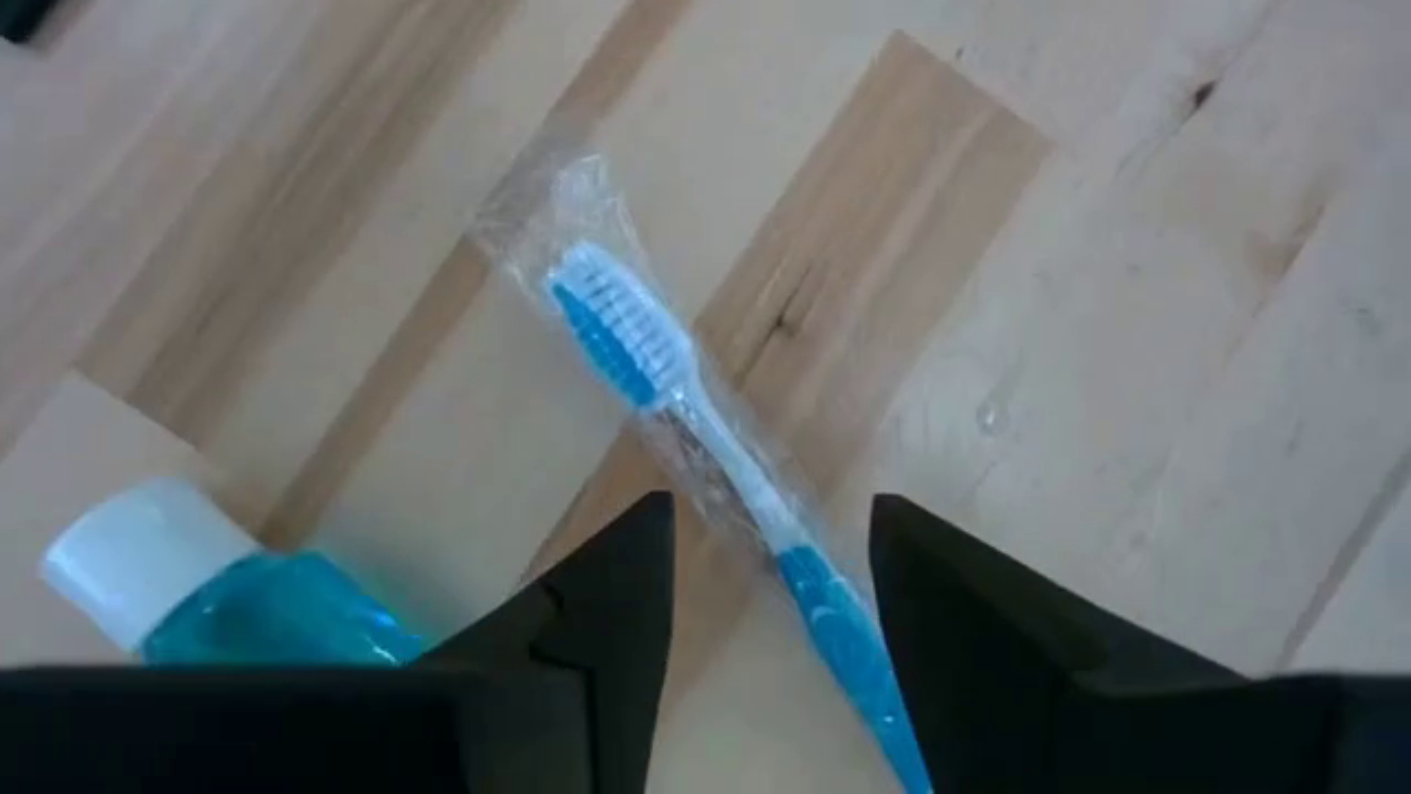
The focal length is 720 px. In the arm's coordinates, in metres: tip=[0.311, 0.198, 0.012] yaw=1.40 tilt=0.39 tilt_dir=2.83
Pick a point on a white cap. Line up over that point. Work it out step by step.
White cap: pixel (146, 561)
Spot straight below the gripper: (758, 504)
Offset right in the picture ≈ -0.094 m
Offset up in the picture ≈ -0.006 m
Picture right, in the arm's axes = (cos(yaw), sin(yaw)) = (cos(1.40), sin(1.40)) = (0.170, 0.985)
Picture up, in the arm's axes = (-sin(yaw), cos(yaw)) = (-0.985, 0.170)
Move = offset right · picture right + offset up · picture up = -0.094 · (0.170, 0.985) + (-0.006) · (-0.985, 0.170) = (-0.010, -0.094) m
Target = tip + move = (0.311, 0.198) + (-0.010, -0.094) = (0.301, 0.104) m
Length of the move = √((-0.010)² + (-0.094)²) = 0.095 m
Lined up before moving (within 0.02 m)? 0.095 ≥ 0.02, so no
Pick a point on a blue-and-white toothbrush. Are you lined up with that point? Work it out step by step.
Blue-and-white toothbrush: pixel (711, 437)
Spot straight below the gripper: (758, 504)
Offset right in the picture ≈ -0.008 m
Offset up in the picture ≈ 0.013 m
Picture right, in the arm's axes = (cos(yaw), sin(yaw)) = (cos(1.40), sin(1.40)) = (0.170, 0.985)
Picture up, in the arm's axes = (-sin(yaw), cos(yaw)) = (-0.985, 0.170)
Move = offset right · picture right + offset up · picture up = -0.008 · (0.170, 0.985) + 0.013 · (-0.985, 0.170) = (-0.014, -0.006) m
Target = tip + move = (0.311, 0.198) + (-0.014, -0.006) = (0.297, 0.192) m
Length of the move = √((-0.014)² + (-0.006)²) = 0.015 m
Lined up (within 0.02 m)? 0.015 < 0.02, so yes
